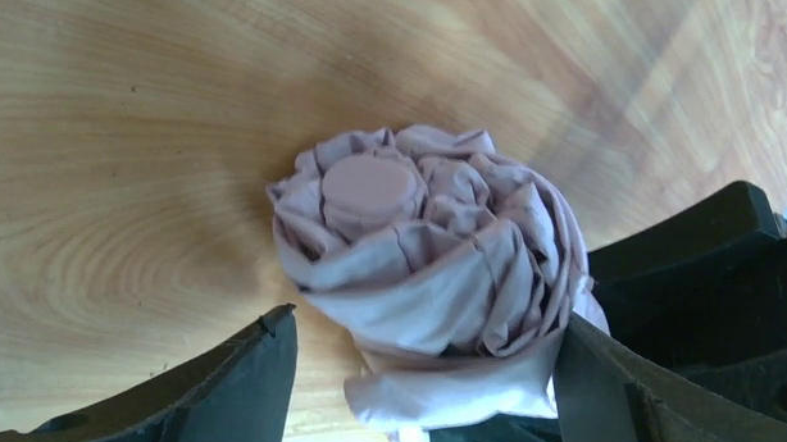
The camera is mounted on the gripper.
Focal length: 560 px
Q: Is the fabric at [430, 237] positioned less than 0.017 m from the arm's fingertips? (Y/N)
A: N
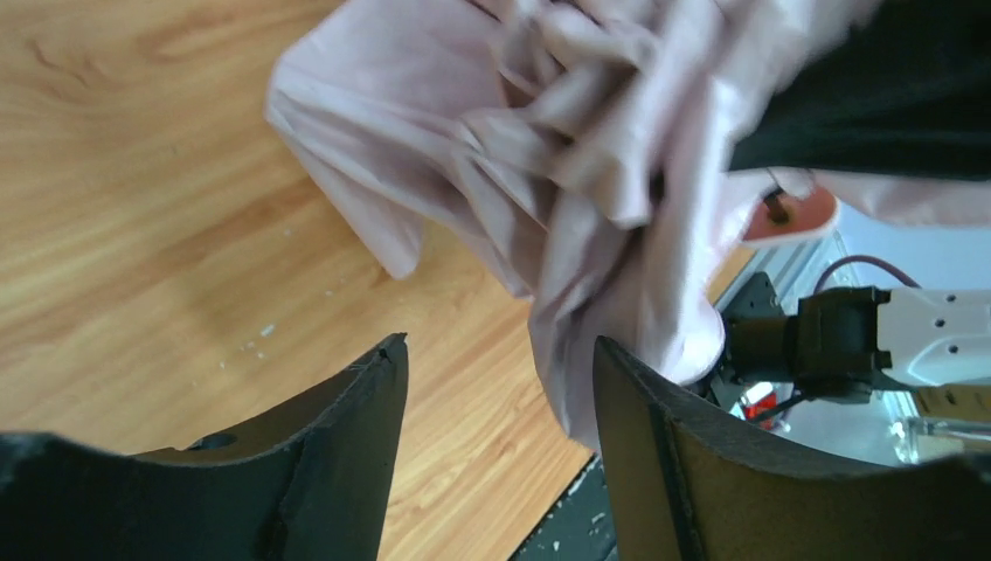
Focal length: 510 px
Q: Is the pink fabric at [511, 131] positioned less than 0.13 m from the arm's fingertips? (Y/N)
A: Y
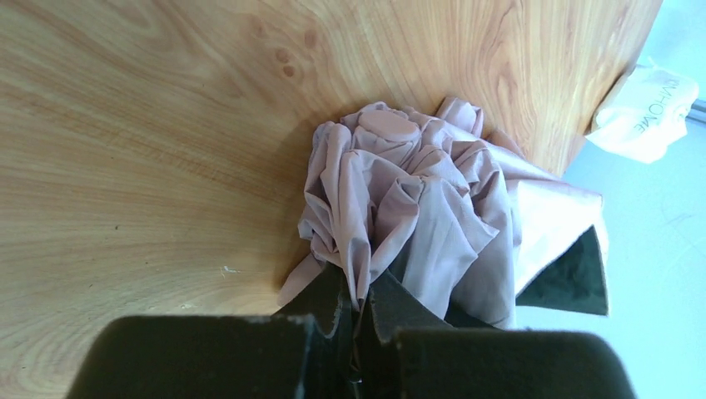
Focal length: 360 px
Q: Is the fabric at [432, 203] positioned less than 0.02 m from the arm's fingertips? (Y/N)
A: N
